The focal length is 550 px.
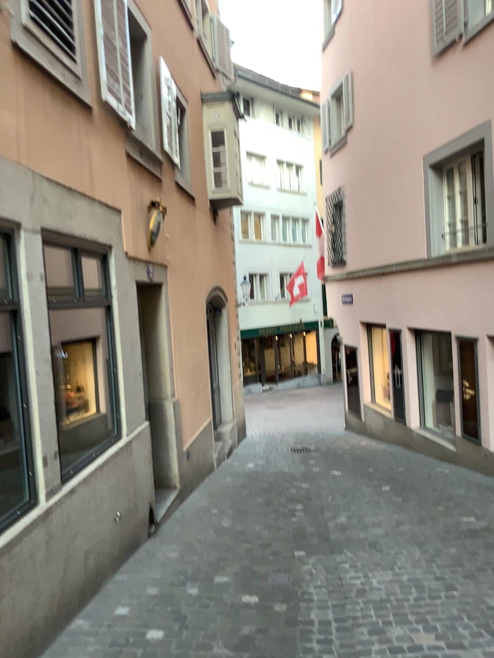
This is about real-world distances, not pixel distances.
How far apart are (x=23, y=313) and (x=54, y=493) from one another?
1.12m

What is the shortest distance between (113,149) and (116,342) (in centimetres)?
168

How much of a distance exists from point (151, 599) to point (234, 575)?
647 millimetres

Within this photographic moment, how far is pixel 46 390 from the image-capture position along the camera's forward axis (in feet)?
11.0

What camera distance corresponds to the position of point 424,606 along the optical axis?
344cm

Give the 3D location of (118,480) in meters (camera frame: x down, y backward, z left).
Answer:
(1.24, -4.42, 1.05)

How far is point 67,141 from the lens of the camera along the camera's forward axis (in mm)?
3848

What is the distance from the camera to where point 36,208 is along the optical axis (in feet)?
10.9

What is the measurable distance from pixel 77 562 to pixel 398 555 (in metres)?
2.41

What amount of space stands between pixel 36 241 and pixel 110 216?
1.43 m

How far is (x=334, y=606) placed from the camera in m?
3.51

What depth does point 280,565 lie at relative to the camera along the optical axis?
13.8 feet

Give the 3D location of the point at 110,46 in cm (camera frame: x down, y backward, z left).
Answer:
(-248, -482, 121)

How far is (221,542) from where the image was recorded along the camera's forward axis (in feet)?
15.5

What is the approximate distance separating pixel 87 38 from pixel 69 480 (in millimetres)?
3357

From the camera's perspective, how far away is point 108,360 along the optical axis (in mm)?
4617

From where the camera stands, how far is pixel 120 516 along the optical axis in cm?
444

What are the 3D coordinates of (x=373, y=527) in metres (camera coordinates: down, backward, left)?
(1.80, -4.92, -1.13)
